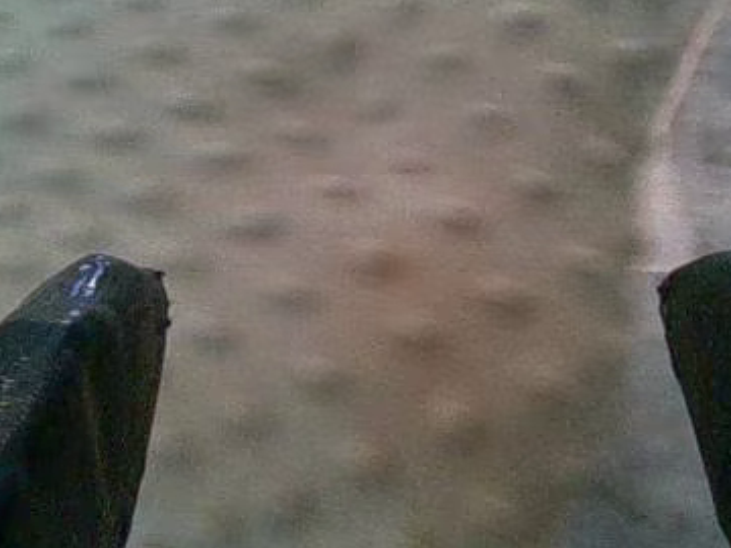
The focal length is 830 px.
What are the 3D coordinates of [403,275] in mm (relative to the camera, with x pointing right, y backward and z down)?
(6, -141, 0)

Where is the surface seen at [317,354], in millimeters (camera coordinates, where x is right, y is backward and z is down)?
(-8, -137, 13)

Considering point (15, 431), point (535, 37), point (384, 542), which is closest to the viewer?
point (15, 431)

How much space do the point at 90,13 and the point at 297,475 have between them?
0.11 metres

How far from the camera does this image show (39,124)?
16.9 centimetres

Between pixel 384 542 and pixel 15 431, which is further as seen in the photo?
pixel 384 542

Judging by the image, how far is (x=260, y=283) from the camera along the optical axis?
14.5cm

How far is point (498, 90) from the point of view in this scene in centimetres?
15.4

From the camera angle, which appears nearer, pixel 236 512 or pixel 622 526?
pixel 236 512

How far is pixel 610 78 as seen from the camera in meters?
0.15

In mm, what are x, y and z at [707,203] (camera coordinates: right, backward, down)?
(238, -572, -49)

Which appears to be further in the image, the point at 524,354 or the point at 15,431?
the point at 524,354

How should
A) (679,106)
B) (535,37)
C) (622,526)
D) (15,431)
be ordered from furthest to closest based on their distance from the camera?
(679,106)
(622,526)
(535,37)
(15,431)

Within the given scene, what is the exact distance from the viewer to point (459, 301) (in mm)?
139

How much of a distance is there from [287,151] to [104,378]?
0.09 m

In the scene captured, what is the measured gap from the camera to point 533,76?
15.5 cm

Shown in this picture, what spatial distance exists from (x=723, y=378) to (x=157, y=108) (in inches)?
4.69

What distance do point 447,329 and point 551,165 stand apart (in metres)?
0.04

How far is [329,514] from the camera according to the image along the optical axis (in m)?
0.13

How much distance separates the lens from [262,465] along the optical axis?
0.13m

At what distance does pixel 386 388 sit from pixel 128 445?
51 millimetres

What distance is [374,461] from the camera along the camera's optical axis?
0.428ft

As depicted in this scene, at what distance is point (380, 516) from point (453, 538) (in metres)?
0.01
